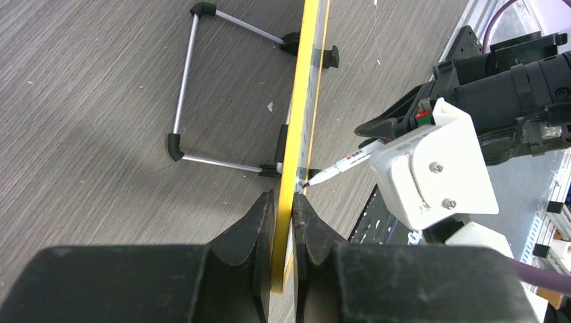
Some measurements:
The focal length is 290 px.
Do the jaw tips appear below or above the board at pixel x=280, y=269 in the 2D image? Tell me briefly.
The jaw tips appear above the board at pixel x=280, y=269 in the 2D image.
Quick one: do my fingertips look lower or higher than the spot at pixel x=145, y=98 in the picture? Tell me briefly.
In the picture, the fingertips appear lower than the spot at pixel x=145, y=98.
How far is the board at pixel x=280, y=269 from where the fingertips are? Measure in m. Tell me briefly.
Around 0.044 m, I'd say.
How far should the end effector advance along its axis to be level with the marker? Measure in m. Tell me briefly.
Around 0.083 m to go.
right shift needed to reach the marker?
Yep.
